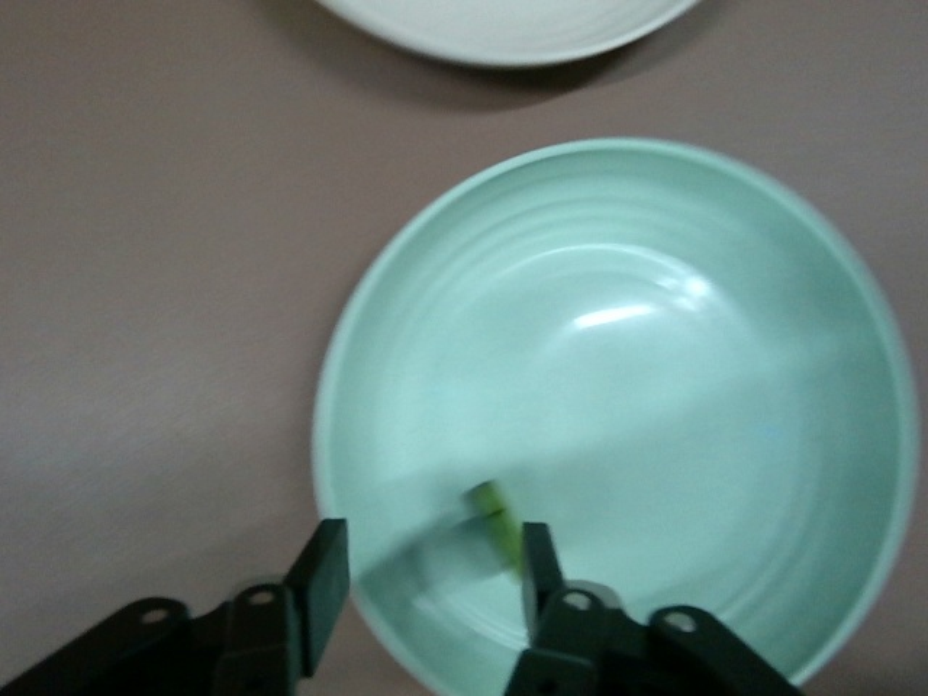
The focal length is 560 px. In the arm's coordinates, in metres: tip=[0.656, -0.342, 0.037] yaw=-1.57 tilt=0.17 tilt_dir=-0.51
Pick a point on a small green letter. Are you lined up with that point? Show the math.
Small green letter: at (496, 519)
Spot straight below the gripper: (431, 537)
Offset right in the picture ~ 0.023 m
Offset up in the picture ~ 0.006 m
Picture right, in the arm's axes = (cos(yaw), sin(yaw)) = (cos(-1.57), sin(-1.57)) = (0.001, -1.000)
Picture up, in the arm's axes = (-sin(yaw), cos(yaw)) = (1.000, 0.001)
Move = offset right * picture right + offset up * picture up = 0.023 * (0.001, -1.000) + 0.006 * (1.000, 0.001) = (0.006, -0.023) m
New position = tip + move = (0.656, -0.342) + (0.006, -0.023) = (0.662, -0.365) m
Distance to move = sqrt(0.006**2 + (-0.023)**2) = 0.024 m
Lined up (within 0.02 m)? 0.024 >= 0.02, so no
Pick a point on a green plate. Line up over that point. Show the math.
Green plate: at (653, 364)
Spot straight below the gripper: (431, 537)
Offset right in the picture ~ 0.083 m
Offset up in the picture ~ 0.060 m
Picture right, in the arm's axes = (cos(yaw), sin(yaw)) = (cos(-1.57), sin(-1.57)) = (0.001, -1.000)
Picture up, in the arm's axes = (-sin(yaw), cos(yaw)) = (1.000, 0.001)
Move = offset right * picture right + offset up * picture up = 0.083 * (0.001, -1.000) + 0.060 * (1.000, 0.001) = (0.060, -0.083) m
New position = tip + move = (0.656, -0.342) + (0.060, -0.083) = (0.716, -0.425) m
Distance to move = sqrt(0.060**2 + (-0.083)**2) = 0.102 m
Lined up to begin with (within 0.02 m)? 0.102 >= 0.02, so no
